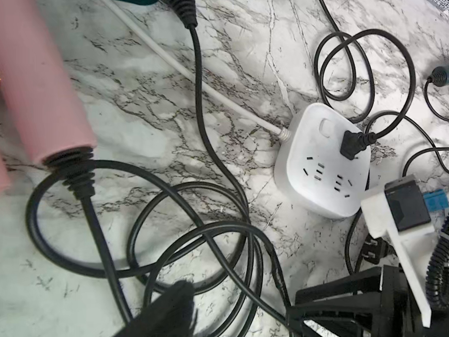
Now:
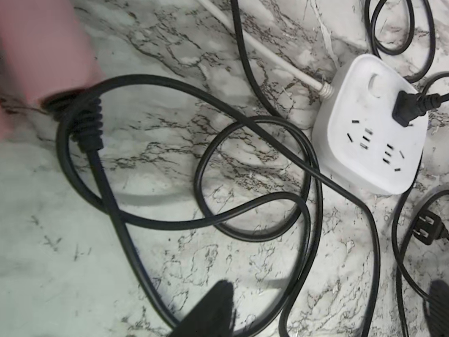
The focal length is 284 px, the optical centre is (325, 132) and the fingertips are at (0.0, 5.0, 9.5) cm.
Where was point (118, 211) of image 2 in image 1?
[106, 249]
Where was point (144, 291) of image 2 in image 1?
[128, 320]
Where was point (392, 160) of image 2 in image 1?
[342, 188]
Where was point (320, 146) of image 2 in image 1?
[281, 181]
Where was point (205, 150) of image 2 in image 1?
[181, 191]
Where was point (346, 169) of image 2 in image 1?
[304, 199]
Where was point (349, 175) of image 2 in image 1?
[307, 203]
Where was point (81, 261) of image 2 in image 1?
[70, 297]
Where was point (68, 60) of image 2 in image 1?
[67, 126]
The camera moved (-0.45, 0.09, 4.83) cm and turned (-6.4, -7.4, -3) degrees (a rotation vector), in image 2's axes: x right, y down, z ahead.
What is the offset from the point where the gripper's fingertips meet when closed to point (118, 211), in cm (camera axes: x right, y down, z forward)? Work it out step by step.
In image 1: (106, 249)
Lens distortion: small
With the camera's turn undone = (106, 249) rotated by (6.4, 7.4, 3) degrees = (161, 196)
Parallax in x = 161 - 118 = 43 px
Pixels from centre = 161 - 325 = -164 px
Depth = (focal length * move right - pixels from centre * move ahead) / parallax = (284 * (-0.45) - (-164) * 4.83) / 43 = (-127.8 - (-792.12)) / 43 = 664.32 / 43 = 15.4 cm
Right of the camera: about -11.3 cm
Down from the camera: about 4.0 cm
Offset = (right, down, depth) - fingertips = (-11.3, 4.0, 15.4) - (0.0, 5.0, 9.5) = (-11.3, -1.0, 5.9) cm
If I closed now, would that point be between the fingertips? no
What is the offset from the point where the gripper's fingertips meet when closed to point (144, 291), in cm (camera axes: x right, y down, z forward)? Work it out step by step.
In image 1: (128, 320)
Lens distortion: small
With the camera's turn undone = (128, 320) rotated by (6.4, 7.4, 3) degrees = (180, 258)
Parallax in x = 180 - 144 = 36 px
Pixels from centre = 180 - 325 = -145 px
Depth = (focal length * move right - pixels from centre * move ahead) / parallax = (284 * (-0.45) - (-145) * 4.83) / 36 = (-127.8 - (-700.35)) / 36 = 572.55 / 36 = 15.9 cm
Right of the camera: about -10.2 cm
Down from the camera: about 8.3 cm
Offset = (right, down, depth) - fingertips = (-10.2, 8.3, 15.9) - (0.0, 5.0, 9.5) = (-10.2, 3.3, 6.4) cm
If I closed now, would that point be between the fingertips? no
